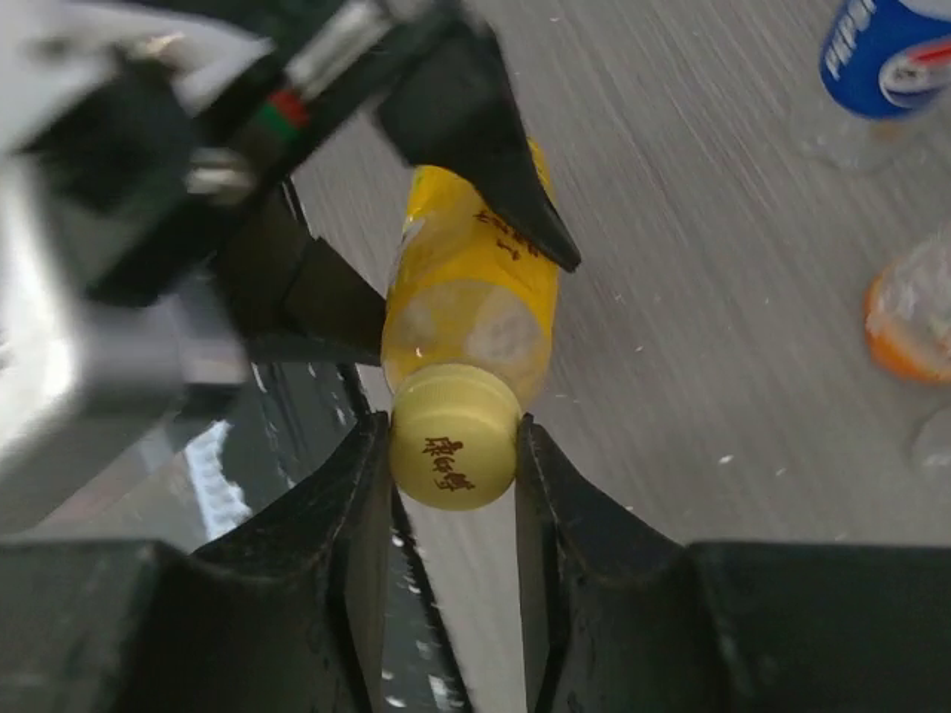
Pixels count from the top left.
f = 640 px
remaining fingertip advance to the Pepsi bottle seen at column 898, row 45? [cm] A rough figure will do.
19

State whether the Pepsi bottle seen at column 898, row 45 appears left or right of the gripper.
right

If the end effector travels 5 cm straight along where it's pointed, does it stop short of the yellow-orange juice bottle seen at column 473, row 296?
nope

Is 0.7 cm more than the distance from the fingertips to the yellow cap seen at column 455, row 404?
nope

